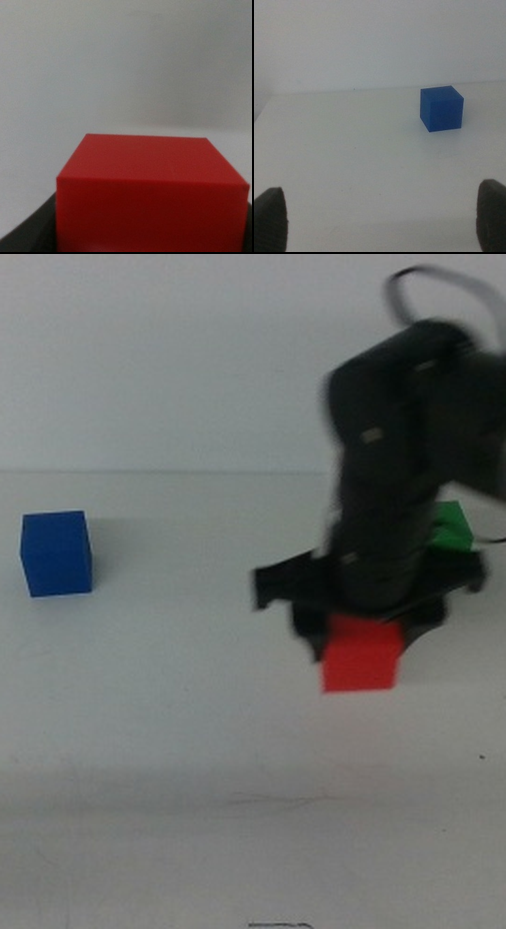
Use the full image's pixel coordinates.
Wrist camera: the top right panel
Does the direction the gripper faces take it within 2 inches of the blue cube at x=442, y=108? No.
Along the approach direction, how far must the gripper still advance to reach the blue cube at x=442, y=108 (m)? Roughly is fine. 0.34 meters more.
